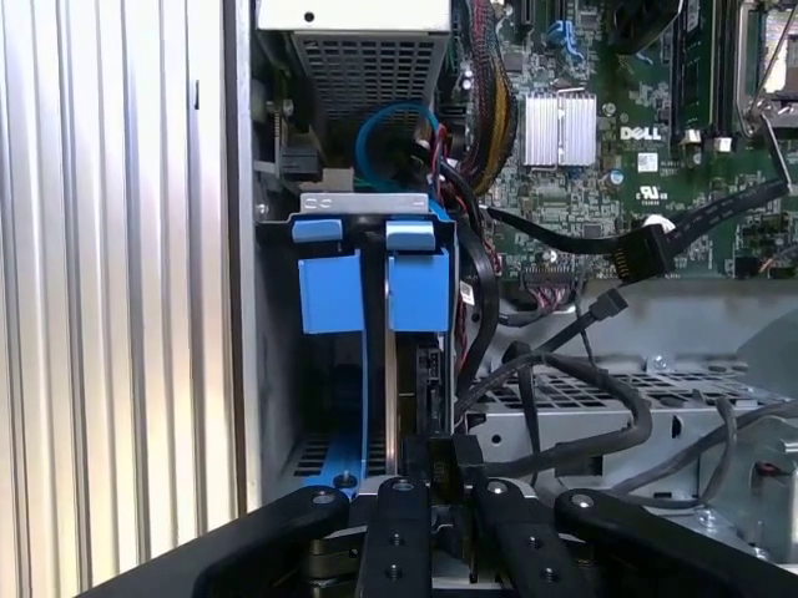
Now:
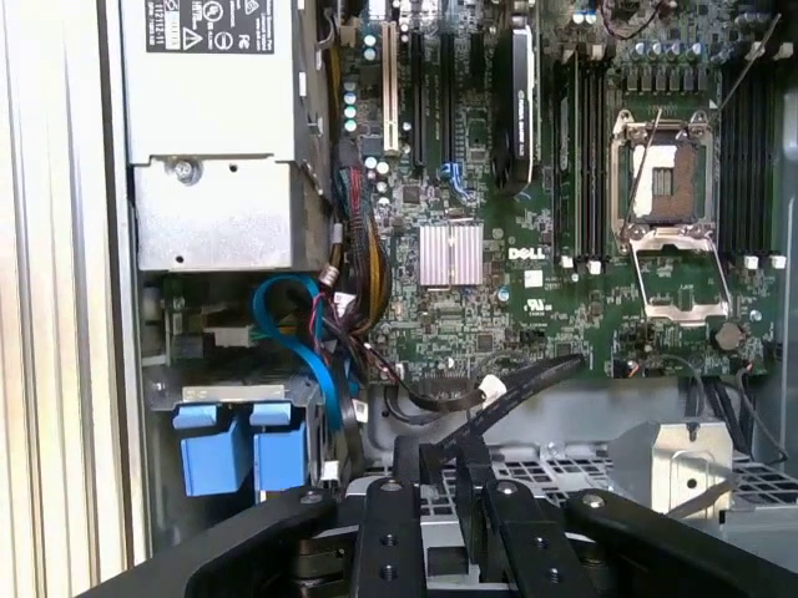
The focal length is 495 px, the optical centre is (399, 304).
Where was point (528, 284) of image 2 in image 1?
[641, 169]
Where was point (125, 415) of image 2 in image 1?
[235, 214]
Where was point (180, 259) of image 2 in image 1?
[309, 17]
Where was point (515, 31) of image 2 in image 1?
out of view
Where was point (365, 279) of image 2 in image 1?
[488, 120]
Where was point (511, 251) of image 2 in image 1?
[624, 130]
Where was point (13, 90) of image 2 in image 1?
out of view
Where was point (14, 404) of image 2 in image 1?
[55, 302]
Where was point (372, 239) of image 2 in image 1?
[499, 72]
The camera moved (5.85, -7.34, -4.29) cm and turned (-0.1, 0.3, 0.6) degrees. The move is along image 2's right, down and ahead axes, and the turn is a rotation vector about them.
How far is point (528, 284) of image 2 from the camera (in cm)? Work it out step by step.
In image 1: (641, 169)
Lens distortion: small
Without the rotation = (641, 169) rotated by (0.1, -0.3, -0.6) degrees = (636, 166)
Disparity in y = 166 - 284 = -118 px
Pixels from centre = 166 - 304 = -138 px
Depth = (focal length * move down - pixels from centre * move ahead) / disparity = (495 * (-7.34) - (-138) * (-4.29)) / (-118) = (-3633.3 - 592.02) / (-118) = -4225.32 / (-118) = 35.8 cm
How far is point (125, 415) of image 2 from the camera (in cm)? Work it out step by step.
In image 1: (235, 214)
Lens distortion: small
Without the rotation = (235, 214) rotated by (0.1, -0.3, -0.6) degrees = (231, 215)
Disparity in y = 215 - 415 = -200 px
Pixels from centre = 215 - 304 = -89 px
Depth = (focal length * move down - pixels from centre * move ahead) / disparity = (495 * (-7.34) - (-89) * (-4.29)) / (-200) = (-3633.3 - 381.81) / (-200) = -4015.11 / (-200) = 20.1 cm
